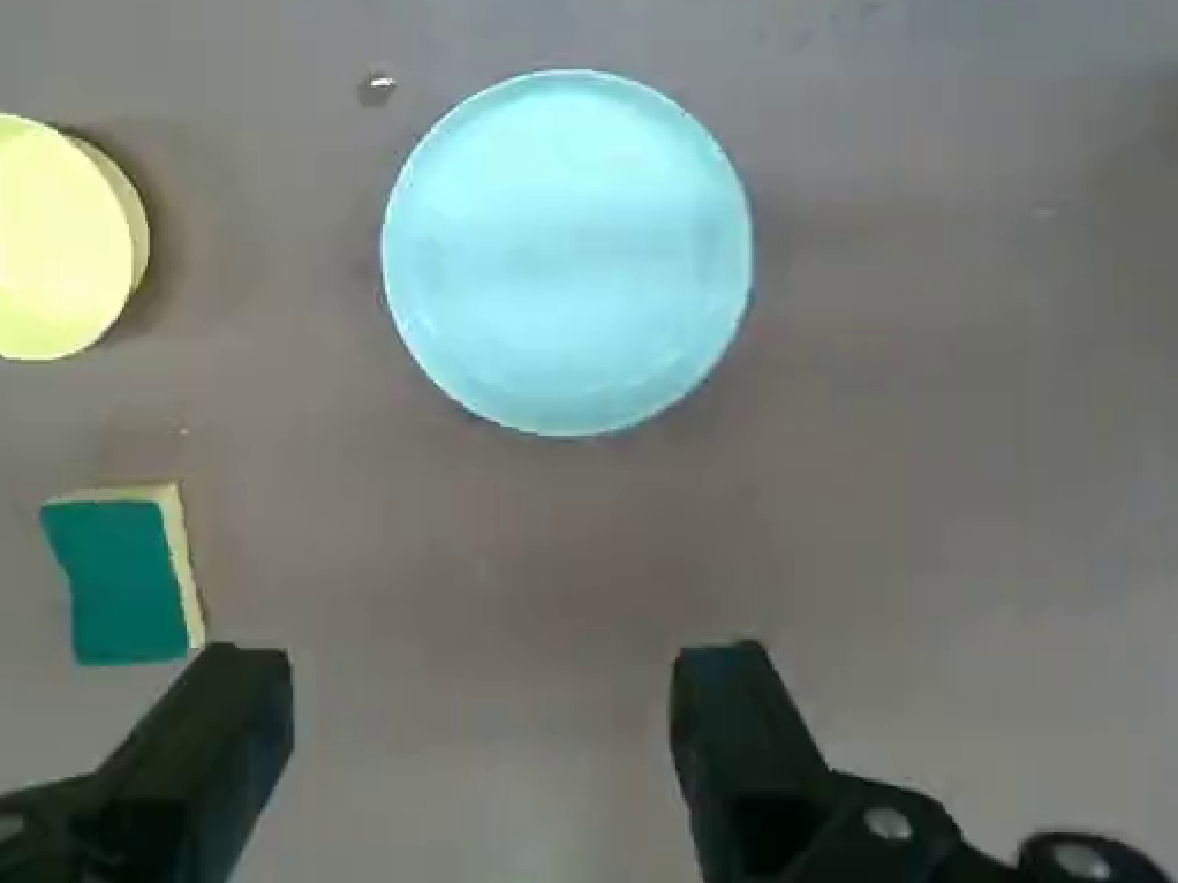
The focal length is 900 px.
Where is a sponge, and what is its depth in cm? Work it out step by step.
Location: (123, 572)
Opposite edges: (107, 488), (139, 663)
Apparent size = √((139 - 107)² + (663 - 488)²) = 178 px
Physical size ≈ 10.6 cm
Depth = focal length · physical size / apparent size = 900 · 10.6 / 178 = 53.6 cm
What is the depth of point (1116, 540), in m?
0.500
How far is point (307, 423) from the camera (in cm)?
49.5
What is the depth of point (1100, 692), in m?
0.531
